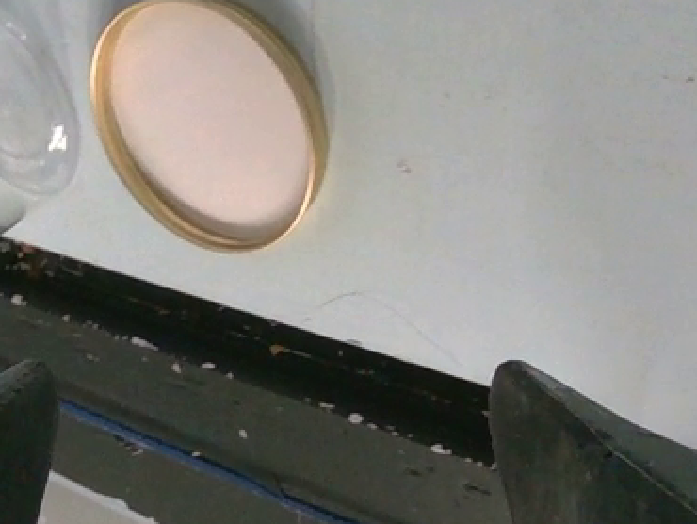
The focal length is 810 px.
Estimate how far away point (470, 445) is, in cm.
27.5
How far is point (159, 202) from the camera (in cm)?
28.6
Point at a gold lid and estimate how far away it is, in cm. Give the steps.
Position in the image: (187, 227)
Opposite edges: (111, 22), (304, 215)
Size in pixels = sqrt((304 - 111)^2 + (215 - 22)^2) = 273 px
Physical size ≈ 8.6 cm
Depth = focal length * physical size / size in pixels = 810 * 8.6 / 273 = 25.5 cm
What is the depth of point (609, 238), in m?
0.209
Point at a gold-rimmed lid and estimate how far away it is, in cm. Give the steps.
Position in the image: (204, 93)
Opposite edges: (151, 0), (271, 241)
Size in pixels = sqrt((271 - 151)^2 + (241 - 0)^2) = 269 px
Physical size ≈ 8.4 cm
Depth = focal length * physical size / size in pixels = 810 * 8.4 / 269 = 25.3 cm
